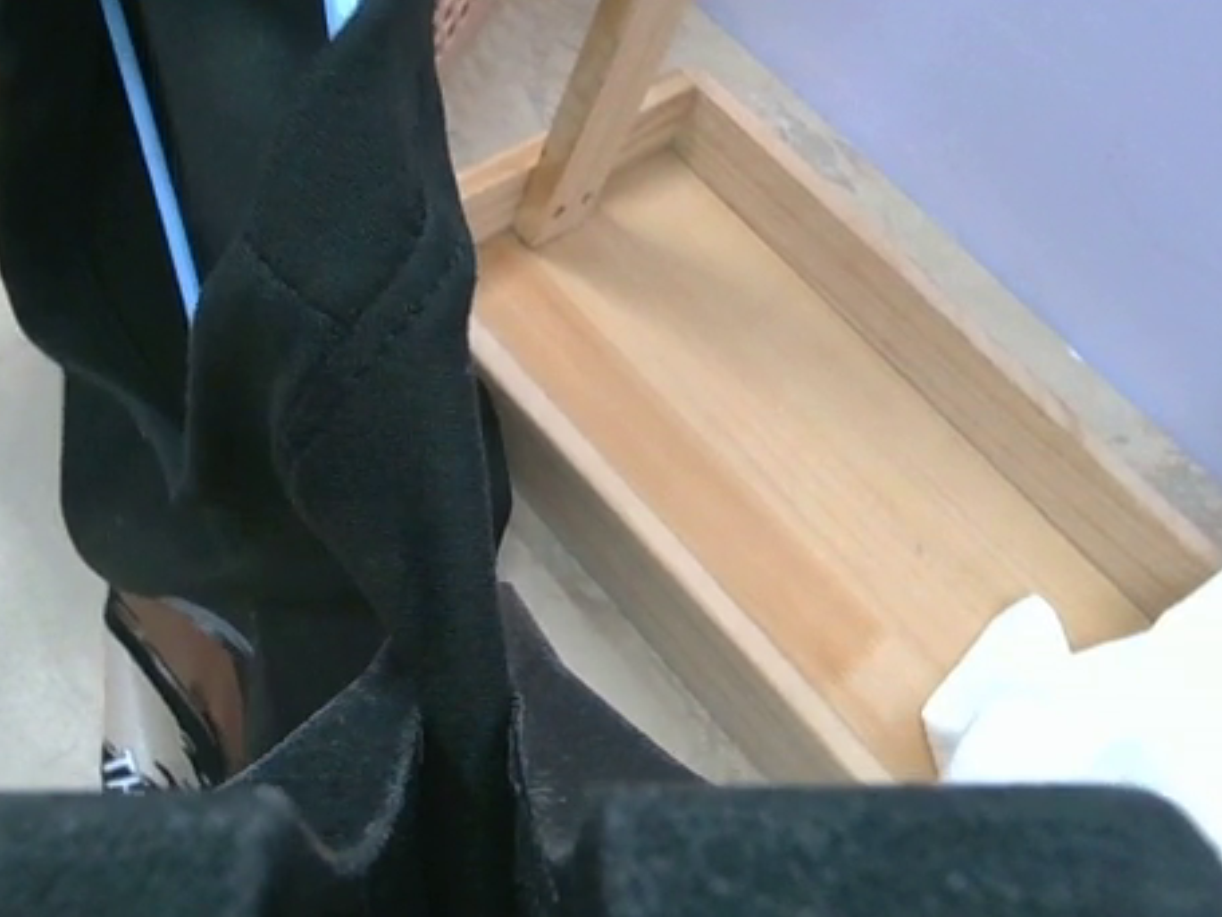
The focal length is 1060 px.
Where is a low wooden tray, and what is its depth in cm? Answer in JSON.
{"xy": [805, 475], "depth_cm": 52.5}
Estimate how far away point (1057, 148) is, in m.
0.569
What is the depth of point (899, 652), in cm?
48.7
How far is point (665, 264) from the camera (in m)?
0.572
